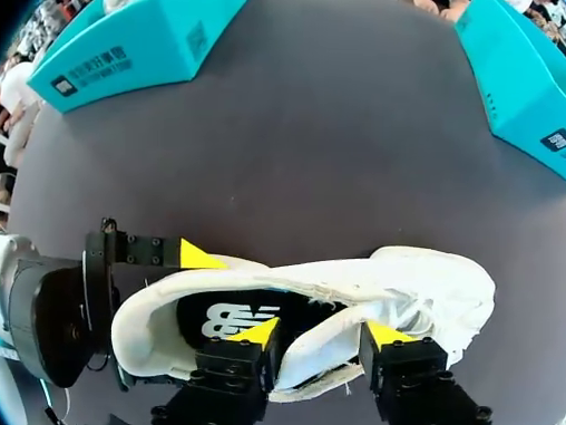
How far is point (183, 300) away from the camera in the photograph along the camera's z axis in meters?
0.157

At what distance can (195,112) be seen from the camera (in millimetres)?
242

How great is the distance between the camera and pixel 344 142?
0.223 metres

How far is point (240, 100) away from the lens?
24.1 cm

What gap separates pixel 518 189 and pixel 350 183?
0.854 ft

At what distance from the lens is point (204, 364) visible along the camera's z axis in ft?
0.245

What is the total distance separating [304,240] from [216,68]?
244mm

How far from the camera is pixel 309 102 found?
235 mm

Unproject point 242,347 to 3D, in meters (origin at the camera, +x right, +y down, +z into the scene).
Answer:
(-0.019, 0.054, 0.084)

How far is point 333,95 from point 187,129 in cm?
16.5

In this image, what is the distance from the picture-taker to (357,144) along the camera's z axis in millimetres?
222

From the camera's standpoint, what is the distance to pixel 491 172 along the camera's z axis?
0.208 metres

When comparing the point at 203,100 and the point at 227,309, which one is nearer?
the point at 227,309

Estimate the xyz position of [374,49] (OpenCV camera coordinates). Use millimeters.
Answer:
(114, -233, 252)

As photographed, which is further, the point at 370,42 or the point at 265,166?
the point at 370,42

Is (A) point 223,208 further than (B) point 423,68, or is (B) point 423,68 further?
(B) point 423,68

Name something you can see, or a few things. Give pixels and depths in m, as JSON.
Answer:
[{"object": "tongue", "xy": [324, 346], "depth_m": 0.105}, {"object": "black insole", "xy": [224, 316], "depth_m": 0.158}]
